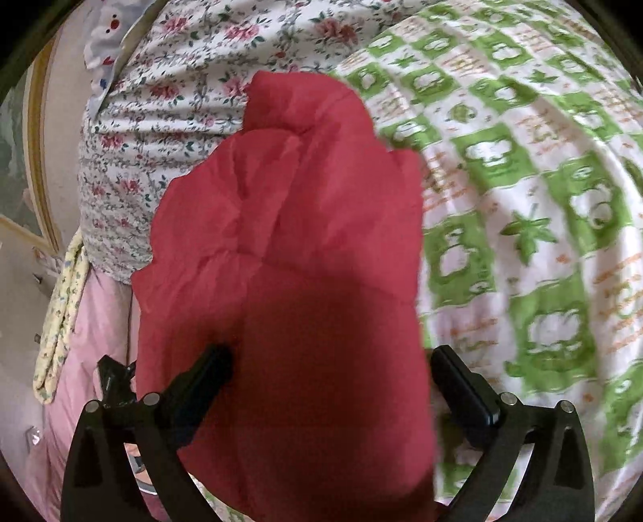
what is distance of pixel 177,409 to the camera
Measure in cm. The camera is 6.4 cm from pixel 177,409.
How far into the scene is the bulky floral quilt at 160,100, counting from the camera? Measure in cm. About 22.9 cm.
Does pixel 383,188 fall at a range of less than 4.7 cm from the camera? no
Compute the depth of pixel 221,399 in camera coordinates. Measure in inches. 3.8 in.
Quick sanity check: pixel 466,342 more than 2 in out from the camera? yes
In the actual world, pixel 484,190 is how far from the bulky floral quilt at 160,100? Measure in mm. Best guess: 404 mm.
